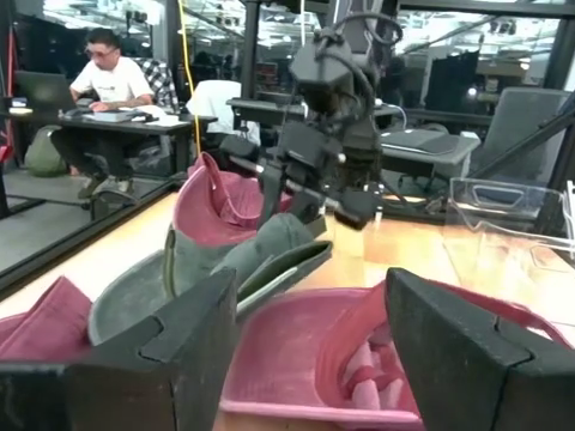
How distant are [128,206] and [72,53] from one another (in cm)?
374.5

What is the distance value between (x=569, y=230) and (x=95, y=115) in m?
2.59

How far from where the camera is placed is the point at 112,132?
2.62m

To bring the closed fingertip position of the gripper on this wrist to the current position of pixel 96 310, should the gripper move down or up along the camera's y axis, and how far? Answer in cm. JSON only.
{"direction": "down", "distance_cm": 6.2}

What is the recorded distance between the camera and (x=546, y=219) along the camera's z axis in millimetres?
662

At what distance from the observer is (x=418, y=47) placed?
154.96 inches

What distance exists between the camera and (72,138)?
8.732 ft

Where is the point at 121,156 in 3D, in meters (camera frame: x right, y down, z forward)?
(-1.166, -0.416, 2.692)

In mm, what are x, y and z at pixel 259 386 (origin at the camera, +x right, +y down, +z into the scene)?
(-23, 138, 312)

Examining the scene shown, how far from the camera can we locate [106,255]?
52.9 centimetres

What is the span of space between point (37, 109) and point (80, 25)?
187.5 centimetres

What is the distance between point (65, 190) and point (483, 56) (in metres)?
4.35

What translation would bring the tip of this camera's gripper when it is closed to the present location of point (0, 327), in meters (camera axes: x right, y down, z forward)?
(-0.224, 0.064, 0.174)

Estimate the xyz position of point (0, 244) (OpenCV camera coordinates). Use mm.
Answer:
(-2041, 209, 2683)

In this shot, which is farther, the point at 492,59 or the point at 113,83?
the point at 492,59

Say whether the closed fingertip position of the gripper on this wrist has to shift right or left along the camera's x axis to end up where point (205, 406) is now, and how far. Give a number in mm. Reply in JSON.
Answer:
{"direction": "left", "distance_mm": 24}

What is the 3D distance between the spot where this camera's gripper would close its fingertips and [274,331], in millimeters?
261

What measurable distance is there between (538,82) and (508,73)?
0.33 meters

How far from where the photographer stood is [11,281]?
16.91 inches

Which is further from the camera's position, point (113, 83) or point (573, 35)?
point (573, 35)

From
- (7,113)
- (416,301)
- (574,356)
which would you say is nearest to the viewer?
(574,356)

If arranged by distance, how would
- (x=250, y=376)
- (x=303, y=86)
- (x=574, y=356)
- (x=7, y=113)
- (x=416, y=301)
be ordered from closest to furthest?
(x=574, y=356)
(x=416, y=301)
(x=250, y=376)
(x=303, y=86)
(x=7, y=113)

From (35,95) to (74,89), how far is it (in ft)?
1.32

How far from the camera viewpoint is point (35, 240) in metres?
2.81

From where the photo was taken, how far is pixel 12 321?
29.2cm

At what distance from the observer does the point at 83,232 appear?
22.12 inches

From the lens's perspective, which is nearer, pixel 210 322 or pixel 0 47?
pixel 210 322
